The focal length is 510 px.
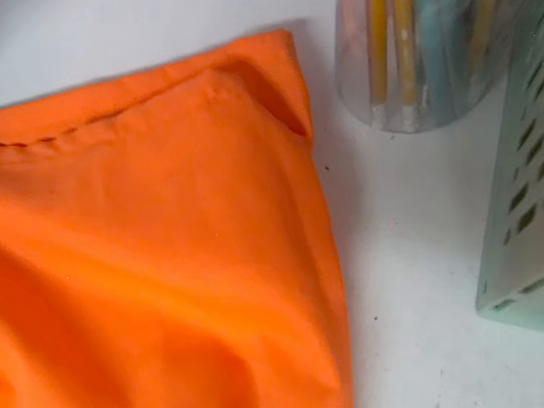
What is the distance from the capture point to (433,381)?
0.242 metres

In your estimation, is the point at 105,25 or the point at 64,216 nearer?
the point at 64,216

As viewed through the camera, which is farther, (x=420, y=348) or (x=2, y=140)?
(x=2, y=140)

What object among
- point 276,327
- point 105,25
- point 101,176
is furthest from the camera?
point 105,25

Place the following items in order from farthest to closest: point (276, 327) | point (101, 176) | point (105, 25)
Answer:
1. point (105, 25)
2. point (101, 176)
3. point (276, 327)

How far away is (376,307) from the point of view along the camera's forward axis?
255 millimetres

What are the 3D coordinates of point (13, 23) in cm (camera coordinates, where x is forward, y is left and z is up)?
(33.9, 18.7, 12.5)

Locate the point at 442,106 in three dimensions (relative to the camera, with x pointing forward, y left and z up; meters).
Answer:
(0.262, -0.071, 0.040)

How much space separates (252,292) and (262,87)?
4.29 inches

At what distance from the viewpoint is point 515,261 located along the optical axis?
0.204 metres

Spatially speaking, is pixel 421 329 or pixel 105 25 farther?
pixel 105 25

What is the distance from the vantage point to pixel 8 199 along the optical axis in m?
0.272

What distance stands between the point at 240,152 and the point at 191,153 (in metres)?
0.026

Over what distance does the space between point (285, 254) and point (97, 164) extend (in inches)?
4.73

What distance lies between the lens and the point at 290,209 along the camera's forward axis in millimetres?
257

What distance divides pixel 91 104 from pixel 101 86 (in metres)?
0.012

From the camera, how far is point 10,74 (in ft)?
1.066

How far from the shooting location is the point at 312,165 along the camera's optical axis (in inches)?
10.70

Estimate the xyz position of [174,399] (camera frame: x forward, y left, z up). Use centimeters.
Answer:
(23.7, 4.7, -8.8)

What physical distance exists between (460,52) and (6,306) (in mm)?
239

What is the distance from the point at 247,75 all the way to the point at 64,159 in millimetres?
116

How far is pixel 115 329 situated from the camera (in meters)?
0.258

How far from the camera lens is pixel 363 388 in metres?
0.244
